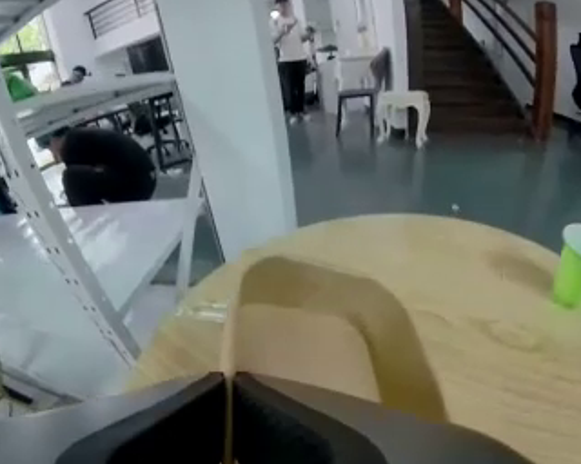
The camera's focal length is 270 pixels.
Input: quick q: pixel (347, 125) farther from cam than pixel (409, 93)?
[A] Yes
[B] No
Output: A
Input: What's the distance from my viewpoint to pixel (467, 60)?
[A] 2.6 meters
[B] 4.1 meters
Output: A
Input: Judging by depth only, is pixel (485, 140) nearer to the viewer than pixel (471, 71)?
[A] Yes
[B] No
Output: A
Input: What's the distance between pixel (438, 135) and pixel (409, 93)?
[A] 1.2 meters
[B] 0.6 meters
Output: B
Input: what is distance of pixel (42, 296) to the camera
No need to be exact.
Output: 0.5 meters
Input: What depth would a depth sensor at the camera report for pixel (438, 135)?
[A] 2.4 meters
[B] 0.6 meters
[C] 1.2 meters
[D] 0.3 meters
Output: A
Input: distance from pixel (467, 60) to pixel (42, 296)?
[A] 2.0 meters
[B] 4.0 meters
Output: B
